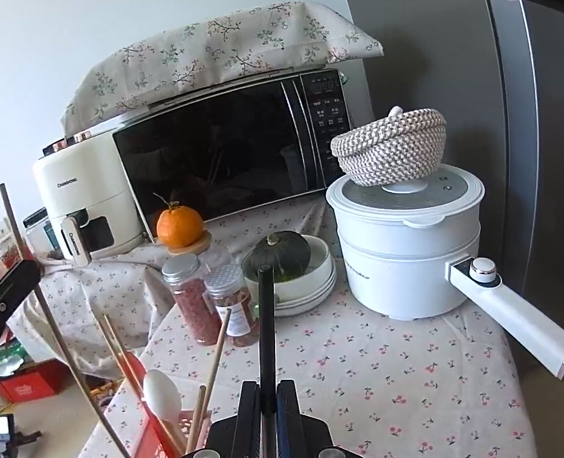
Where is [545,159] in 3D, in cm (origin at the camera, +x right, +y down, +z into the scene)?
(38.5, -12.8, 39.3)

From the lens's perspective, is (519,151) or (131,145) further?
(131,145)

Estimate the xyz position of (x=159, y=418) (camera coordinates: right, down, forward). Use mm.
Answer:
(-120, 179, 280)

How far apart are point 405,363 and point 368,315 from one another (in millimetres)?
113

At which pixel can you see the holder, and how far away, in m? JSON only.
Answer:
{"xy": [151, 443], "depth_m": 0.281}

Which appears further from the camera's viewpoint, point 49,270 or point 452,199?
point 49,270

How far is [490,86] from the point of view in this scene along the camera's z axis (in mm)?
445

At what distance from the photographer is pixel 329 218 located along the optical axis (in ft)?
2.526

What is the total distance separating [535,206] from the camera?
42.3cm

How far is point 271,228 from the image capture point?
75.7cm

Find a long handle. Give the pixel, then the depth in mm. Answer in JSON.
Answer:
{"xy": [524, 321], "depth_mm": 292}

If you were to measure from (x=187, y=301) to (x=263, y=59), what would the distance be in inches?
17.18

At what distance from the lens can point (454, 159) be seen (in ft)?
2.041

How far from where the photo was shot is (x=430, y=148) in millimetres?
421

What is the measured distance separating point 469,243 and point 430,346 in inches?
5.97

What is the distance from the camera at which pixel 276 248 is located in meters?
0.551

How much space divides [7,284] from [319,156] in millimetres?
591

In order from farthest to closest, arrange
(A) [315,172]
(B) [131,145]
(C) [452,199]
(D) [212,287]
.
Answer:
(A) [315,172], (B) [131,145], (D) [212,287], (C) [452,199]

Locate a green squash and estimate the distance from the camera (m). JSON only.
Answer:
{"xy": [285, 261], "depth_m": 0.540}

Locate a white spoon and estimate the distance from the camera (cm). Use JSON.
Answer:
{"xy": [163, 394], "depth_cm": 28.4}

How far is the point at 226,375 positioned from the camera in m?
0.459

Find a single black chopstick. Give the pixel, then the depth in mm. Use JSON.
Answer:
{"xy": [266, 325], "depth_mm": 128}

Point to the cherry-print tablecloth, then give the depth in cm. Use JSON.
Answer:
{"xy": [407, 391], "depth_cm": 36.6}
